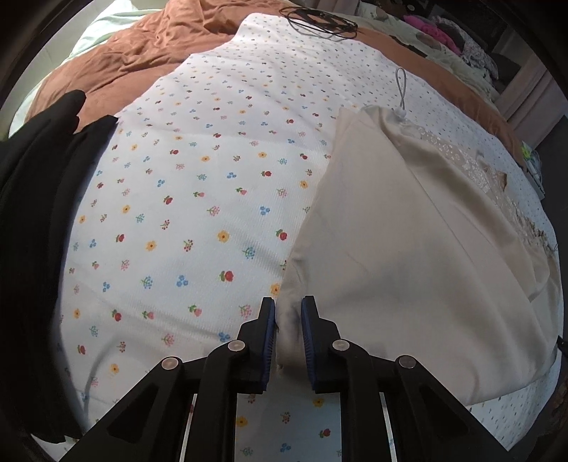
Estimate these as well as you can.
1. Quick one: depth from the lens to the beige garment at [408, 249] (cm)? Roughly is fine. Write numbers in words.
fifteen centimetres
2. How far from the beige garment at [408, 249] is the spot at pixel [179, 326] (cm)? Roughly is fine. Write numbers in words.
seventeen centimetres
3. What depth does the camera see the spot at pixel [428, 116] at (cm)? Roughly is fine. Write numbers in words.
thirty-two centimetres
